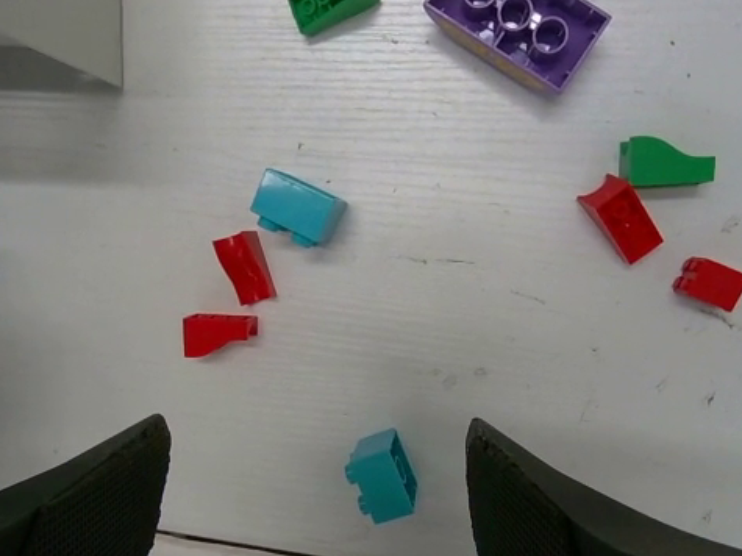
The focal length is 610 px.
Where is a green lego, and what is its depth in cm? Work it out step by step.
Pixel: (650, 161)
Endpoints: (667, 142), (667, 185)
Size in the image = 185 - 142 = 43 px
Actual size: about 1.6 cm
Depth = focal length * actual size / size in the image = 610 * 1.6 / 43 = 22.7 cm
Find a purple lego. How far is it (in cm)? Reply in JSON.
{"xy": [533, 28], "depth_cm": 23.2}
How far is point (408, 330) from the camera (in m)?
0.285
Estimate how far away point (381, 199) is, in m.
0.275
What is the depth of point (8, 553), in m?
0.078
